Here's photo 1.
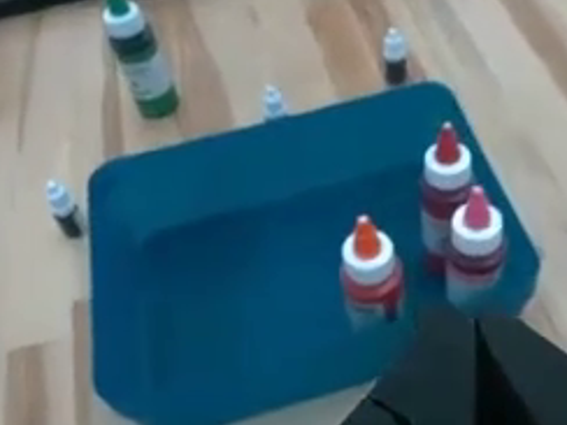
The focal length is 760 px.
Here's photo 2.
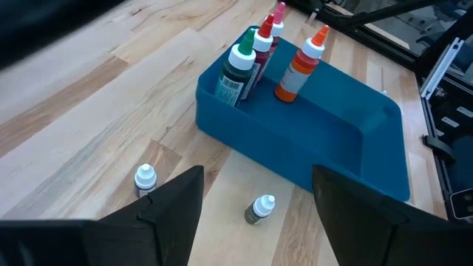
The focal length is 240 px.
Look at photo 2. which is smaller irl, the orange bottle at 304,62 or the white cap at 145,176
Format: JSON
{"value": "white cap"}
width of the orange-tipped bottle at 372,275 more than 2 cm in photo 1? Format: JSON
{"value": true}
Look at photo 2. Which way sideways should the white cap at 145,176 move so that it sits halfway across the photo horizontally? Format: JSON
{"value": "right"}
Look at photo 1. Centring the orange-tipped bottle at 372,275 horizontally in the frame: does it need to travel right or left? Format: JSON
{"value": "left"}
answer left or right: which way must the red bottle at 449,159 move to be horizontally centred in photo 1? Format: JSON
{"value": "left"}
